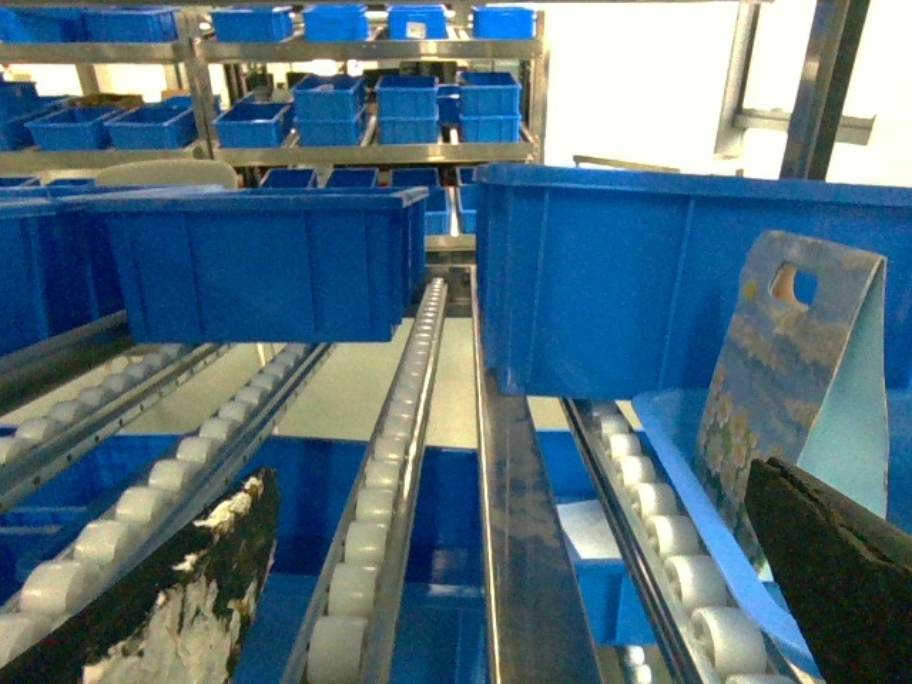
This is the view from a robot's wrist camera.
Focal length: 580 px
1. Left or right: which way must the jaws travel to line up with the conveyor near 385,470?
Left.
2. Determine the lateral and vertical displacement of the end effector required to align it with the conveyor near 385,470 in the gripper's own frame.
Left: 6.6 cm and down: 20.1 cm.
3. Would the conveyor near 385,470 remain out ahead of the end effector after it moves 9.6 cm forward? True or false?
True.
